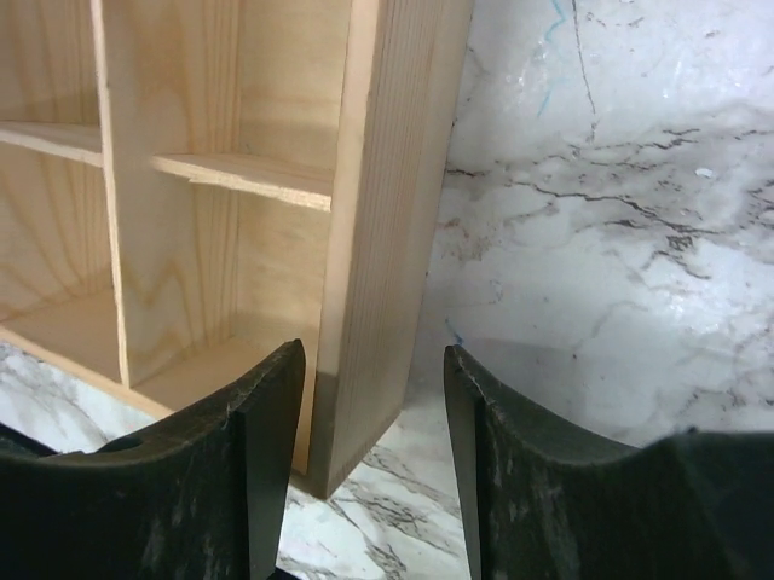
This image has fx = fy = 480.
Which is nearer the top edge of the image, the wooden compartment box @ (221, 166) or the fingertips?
the wooden compartment box @ (221, 166)
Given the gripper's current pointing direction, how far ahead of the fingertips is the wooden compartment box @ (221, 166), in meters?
0.036 m
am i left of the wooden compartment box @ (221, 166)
no
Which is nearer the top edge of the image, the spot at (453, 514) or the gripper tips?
the gripper tips
